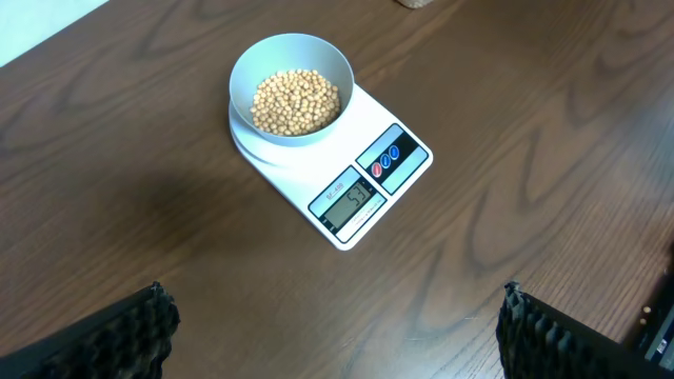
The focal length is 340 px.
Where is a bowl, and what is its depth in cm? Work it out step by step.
Pixel: (286, 52)
Endpoints: (236, 62), (344, 113)
Span in pixels = sqrt((344 - 236)**2 + (113 - 62)**2) = 119 px
True span ~ 11.7 cm
Depth = focal length * true span / span in pixels = 340 * 11.7 / 119 = 33.4 cm
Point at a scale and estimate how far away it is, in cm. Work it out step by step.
Pixel: (342, 177)
Endpoints: (277, 190), (369, 95)
Span in pixels = sqrt((369 - 277)**2 + (190 - 95)**2) = 132 px
True span ~ 15.2 cm
Depth = focal length * true span / span in pixels = 340 * 15.2 / 132 = 39.2 cm
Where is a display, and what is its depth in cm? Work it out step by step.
Pixel: (356, 196)
Endpoints: (331, 222), (365, 187)
Span in pixels = sqrt((365 - 331)**2 + (222 - 187)**2) = 49 px
True span ~ 5.2 cm
Depth = focal length * true span / span in pixels = 340 * 5.2 / 49 = 36.1 cm
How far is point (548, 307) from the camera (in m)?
0.079
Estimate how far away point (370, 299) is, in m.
0.347
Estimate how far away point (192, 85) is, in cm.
42.0
